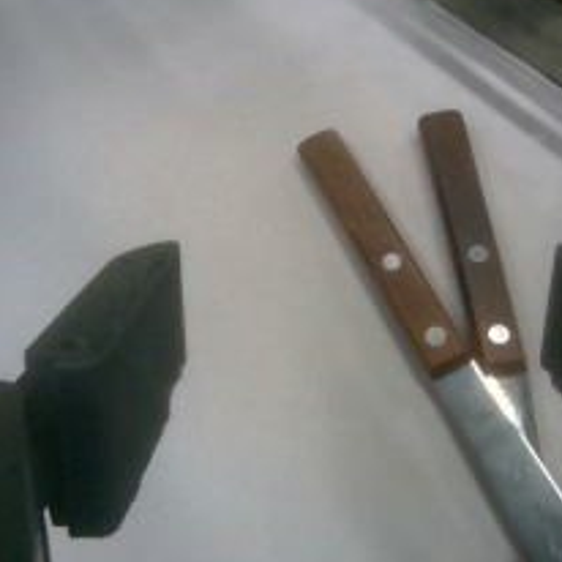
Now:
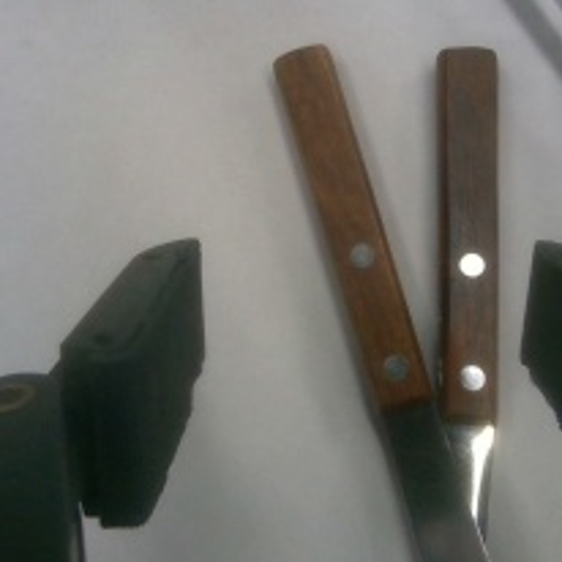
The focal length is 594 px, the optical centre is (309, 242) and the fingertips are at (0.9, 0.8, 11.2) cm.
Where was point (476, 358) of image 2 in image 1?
[498, 319]
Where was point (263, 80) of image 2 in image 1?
[291, 163]
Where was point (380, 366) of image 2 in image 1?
[423, 338]
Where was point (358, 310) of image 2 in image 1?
[396, 302]
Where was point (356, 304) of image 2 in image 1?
[393, 297]
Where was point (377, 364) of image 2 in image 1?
[420, 336]
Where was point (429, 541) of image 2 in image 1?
[494, 465]
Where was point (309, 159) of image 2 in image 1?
[336, 205]
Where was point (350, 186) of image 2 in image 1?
[372, 216]
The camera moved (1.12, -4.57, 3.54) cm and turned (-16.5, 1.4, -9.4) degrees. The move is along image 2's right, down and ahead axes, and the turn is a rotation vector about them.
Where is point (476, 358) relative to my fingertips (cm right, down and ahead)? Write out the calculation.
In image 1: (498, 319)
Lens distortion: small
Without the rotation = (498, 319) rotated by (16.5, -1.4, 9.4) degrees = (481, 176)
Parallax in y = 176 - 358 = -182 px
Pixels from centre = 176 - 242 = -66 px
Depth = (focal length * move down - pixels from centre * move ahead) / parallax = (594 * (-4.57) - (-66) * 3.54) / (-182) = (-2714.58 - (-233.64)) / (-182) = -2480.94 / (-182) = 13.6 cm
Right of the camera = (x - centre x) * depth / focal length = (476 - 309) * 13.6 / 594 = 3.8 cm
Down from the camera = (y - centre y) * depth / focal length = (358 - 242) * 13.6 / 594 = 2.7 cm
From the fingertips = (right, down, depth) - fingertips = (3.8, 2.7, 13.6) - (0.9, 0.8, 11.2) = (2.9, 1.9, 2.4) cm
If I closed now, would that point be between the fingertips? no
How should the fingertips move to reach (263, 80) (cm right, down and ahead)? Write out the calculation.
In image 1: (291, 163)
Lens distortion: small
Without the rotation = (291, 163) rotated by (16.5, -1.4, 9.4) degrees = (303, -26)
Parallax in y = -26 - 80 = -106 px
Pixels from centre = -26 - 242 = -268 px
Depth = (focal length * move down - pixels from centre * move ahead) / parallax = (594 * (-4.57) - (-268) * 3.54) / (-106) = (-2714.58 - (-948.72)) / (-106) = -1765.86 / (-106) = 16.7 cm
Right of the camera = (x - centre x) * depth / focal length = (263 - 309) * 16.7 / 594 = -1.3 cm
Down from the camera = (y - centre y) * depth / focal length = (80 - 242) * 16.7 / 594 = -4.6 cm
From the fingertips = (right, down, depth) - fingertips = (-1.3, -4.6, 16.7) - (0.9, 0.8, 11.2) = (-2.2, -5.4, 5.5) cm
If I closed now, would that point be between the fingertips? no
